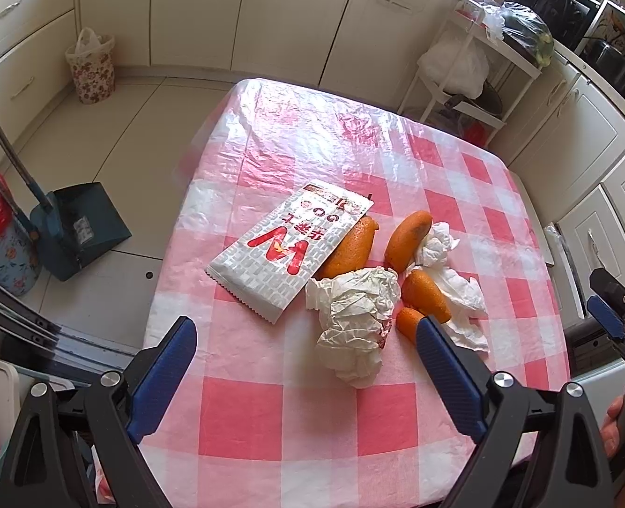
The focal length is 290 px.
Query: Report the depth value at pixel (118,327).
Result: 53.3 centimetres.
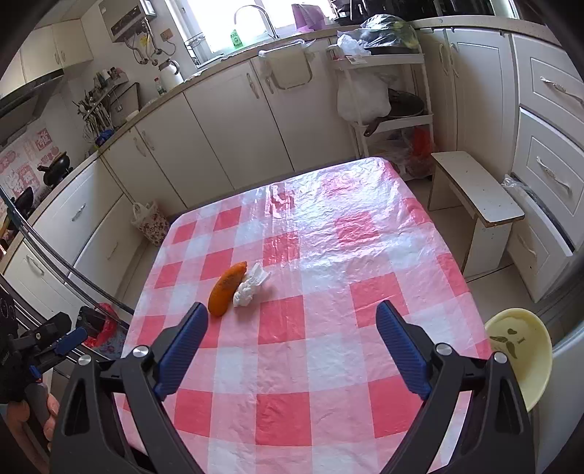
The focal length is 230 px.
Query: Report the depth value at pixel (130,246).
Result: 120.9 centimetres.
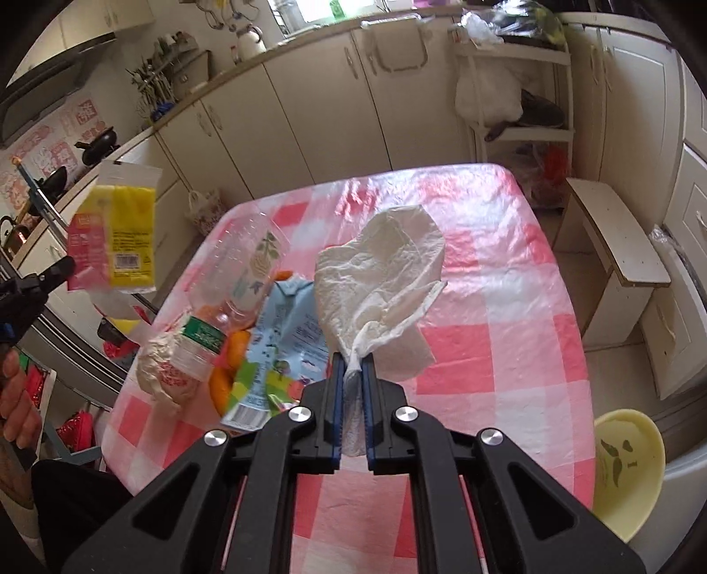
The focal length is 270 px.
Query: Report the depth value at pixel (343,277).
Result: 12.9 centimetres.
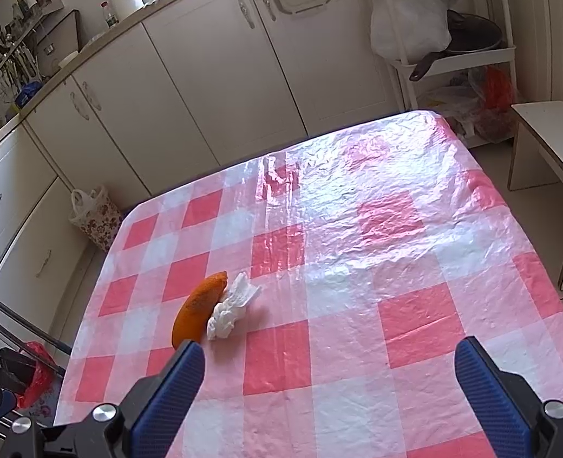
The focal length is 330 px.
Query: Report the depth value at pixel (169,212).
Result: 47.0 centimetres.
